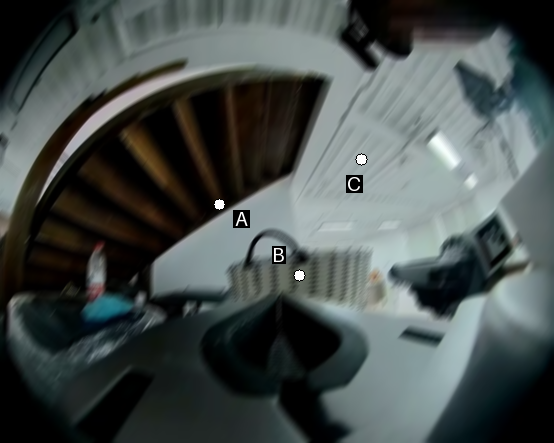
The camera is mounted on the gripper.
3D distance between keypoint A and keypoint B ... 1.4 m
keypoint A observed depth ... 1.4 m
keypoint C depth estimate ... 1.7 m
